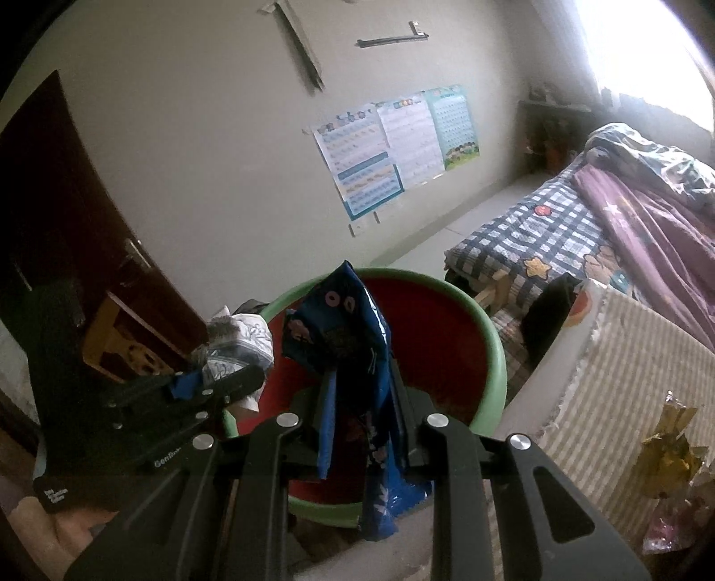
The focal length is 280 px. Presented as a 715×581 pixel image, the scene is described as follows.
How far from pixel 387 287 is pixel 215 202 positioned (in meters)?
1.154

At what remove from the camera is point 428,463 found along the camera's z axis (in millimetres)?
63

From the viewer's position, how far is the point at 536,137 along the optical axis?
1.846m

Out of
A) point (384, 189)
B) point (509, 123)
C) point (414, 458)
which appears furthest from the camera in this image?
point (509, 123)

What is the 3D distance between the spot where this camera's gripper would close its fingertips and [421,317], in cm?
16.2

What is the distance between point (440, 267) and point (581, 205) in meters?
0.904

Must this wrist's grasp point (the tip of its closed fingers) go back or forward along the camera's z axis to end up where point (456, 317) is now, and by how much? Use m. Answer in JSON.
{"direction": "forward", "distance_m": 0.104}

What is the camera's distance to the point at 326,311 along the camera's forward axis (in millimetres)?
117

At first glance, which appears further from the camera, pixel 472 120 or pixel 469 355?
pixel 472 120

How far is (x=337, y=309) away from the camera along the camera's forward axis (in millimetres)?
115

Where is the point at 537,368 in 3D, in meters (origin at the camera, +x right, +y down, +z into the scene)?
(0.161, 0.060, 0.203)

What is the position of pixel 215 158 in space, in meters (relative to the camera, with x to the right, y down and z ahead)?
(-0.642, -0.644, 0.997)

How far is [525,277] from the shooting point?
2.220 feet

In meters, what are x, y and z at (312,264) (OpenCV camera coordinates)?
(-0.254, -0.205, 1.517)

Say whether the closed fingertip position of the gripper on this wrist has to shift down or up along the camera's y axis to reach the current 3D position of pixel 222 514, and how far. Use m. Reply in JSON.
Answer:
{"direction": "down", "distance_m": 0.021}

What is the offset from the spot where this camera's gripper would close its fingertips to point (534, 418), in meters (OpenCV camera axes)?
(0.141, 0.058, 0.043)

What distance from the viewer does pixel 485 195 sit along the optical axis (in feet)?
6.307

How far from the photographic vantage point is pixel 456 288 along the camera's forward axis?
230 mm

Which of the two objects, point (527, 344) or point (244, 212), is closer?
point (527, 344)

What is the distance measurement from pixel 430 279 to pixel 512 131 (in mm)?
2444

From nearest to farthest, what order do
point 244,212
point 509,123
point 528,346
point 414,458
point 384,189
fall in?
point 414,458
point 528,346
point 244,212
point 384,189
point 509,123

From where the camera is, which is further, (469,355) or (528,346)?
(528,346)

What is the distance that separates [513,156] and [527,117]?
50.8 cm

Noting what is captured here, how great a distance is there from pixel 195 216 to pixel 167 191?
0.190 meters

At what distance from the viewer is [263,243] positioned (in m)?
1.319

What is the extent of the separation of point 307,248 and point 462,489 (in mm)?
1476

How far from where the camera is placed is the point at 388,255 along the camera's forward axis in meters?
1.743
